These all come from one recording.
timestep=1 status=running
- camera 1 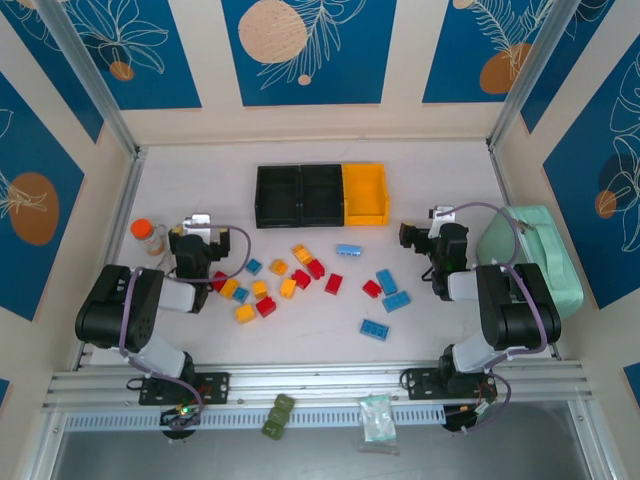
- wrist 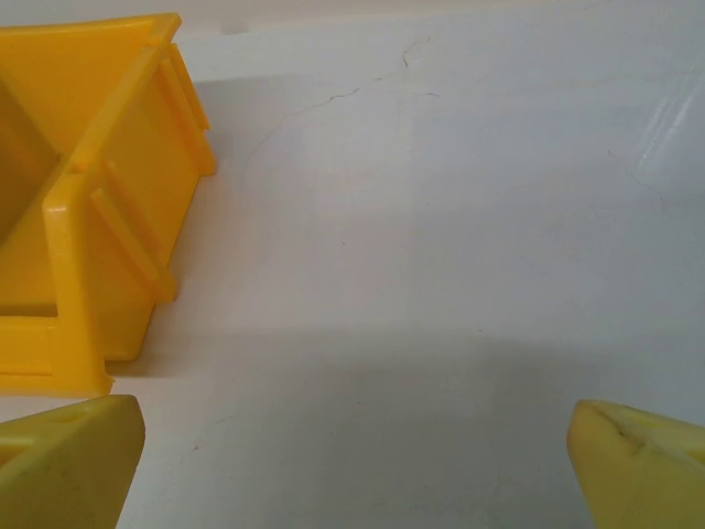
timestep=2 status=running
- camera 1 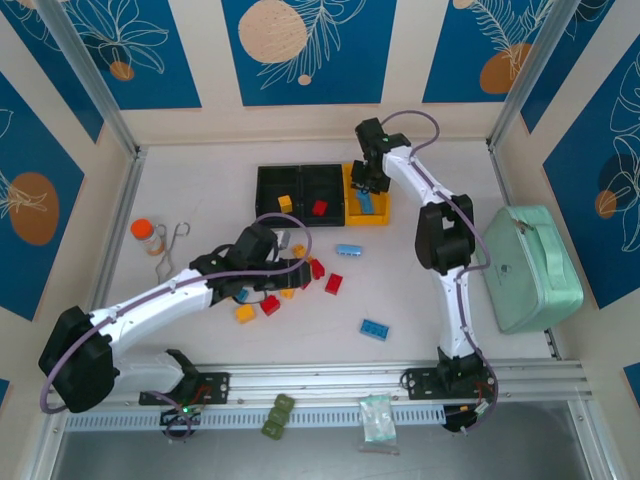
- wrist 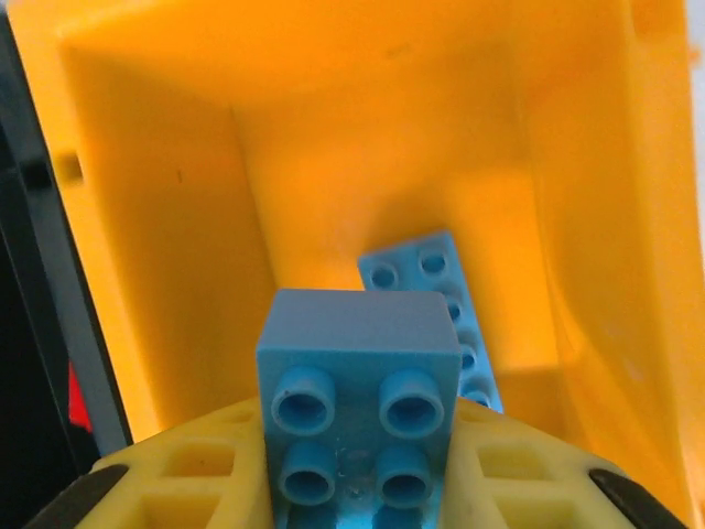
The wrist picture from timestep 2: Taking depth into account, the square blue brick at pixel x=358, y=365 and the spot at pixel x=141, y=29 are 8.6cm apart.
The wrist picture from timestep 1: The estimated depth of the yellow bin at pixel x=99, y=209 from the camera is 14.5cm.
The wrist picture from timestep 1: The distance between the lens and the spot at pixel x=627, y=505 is 7.6cm.
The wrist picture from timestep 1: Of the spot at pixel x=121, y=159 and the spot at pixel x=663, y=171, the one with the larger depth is the spot at pixel x=663, y=171.
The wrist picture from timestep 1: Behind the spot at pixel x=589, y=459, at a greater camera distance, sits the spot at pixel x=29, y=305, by 11.5cm.
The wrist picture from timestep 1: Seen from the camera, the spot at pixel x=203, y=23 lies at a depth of 39.6cm.
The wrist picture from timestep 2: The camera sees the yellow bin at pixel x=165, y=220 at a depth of 11.0cm.
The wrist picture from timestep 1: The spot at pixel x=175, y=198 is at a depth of 21.7cm.
